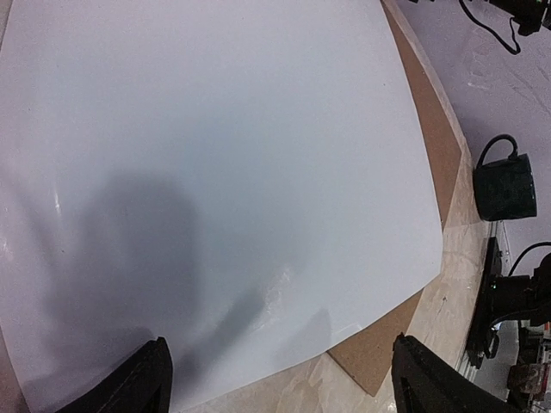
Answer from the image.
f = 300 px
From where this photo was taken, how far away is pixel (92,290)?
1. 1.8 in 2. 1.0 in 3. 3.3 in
3.
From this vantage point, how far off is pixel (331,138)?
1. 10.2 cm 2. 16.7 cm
2.
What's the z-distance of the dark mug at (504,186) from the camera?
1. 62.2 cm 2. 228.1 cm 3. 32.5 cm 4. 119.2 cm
3.
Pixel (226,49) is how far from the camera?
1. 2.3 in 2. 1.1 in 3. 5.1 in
3.
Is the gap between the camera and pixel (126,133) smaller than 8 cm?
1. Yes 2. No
2.
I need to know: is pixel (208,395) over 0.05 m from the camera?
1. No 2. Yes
2.
